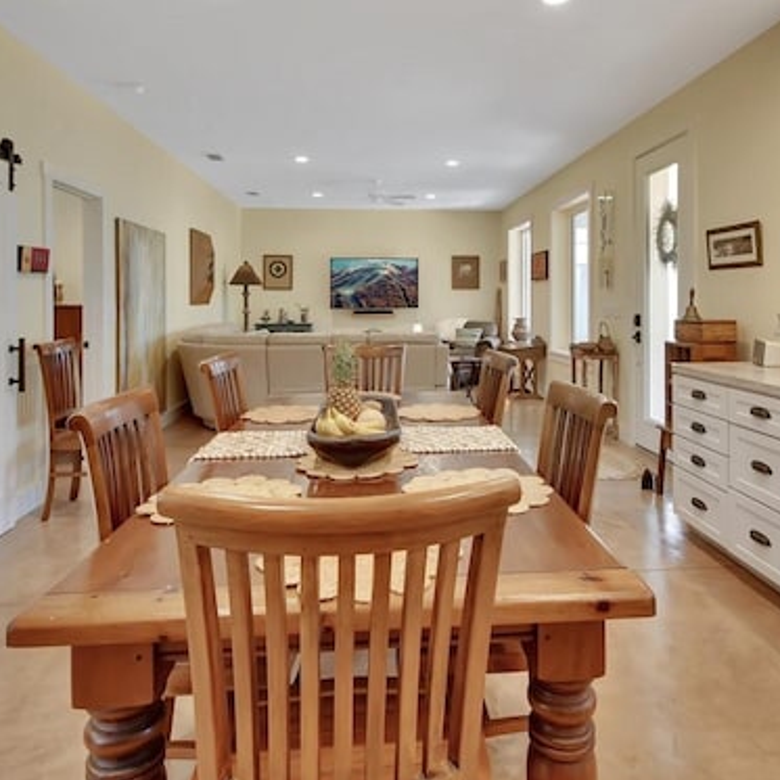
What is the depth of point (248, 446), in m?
1.959
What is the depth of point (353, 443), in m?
1.643
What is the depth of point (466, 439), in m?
2.068
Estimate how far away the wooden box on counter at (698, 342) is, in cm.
387.7
